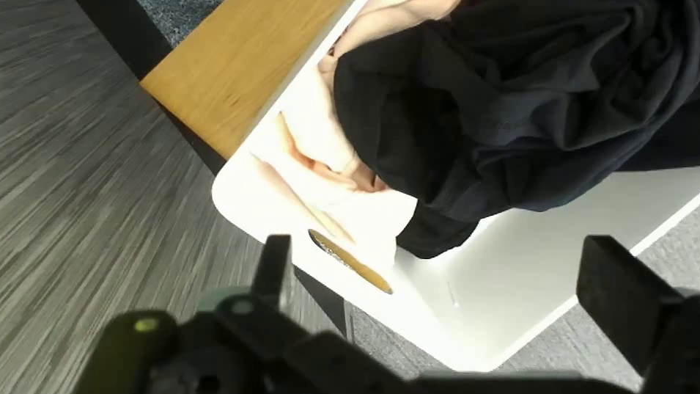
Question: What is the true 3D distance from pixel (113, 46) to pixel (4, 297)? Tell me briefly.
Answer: Best guess: 21.7 in.

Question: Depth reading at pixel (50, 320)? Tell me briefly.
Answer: Somewhere near 19.4 in.

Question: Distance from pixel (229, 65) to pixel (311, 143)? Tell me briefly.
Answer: approx 5.1 in

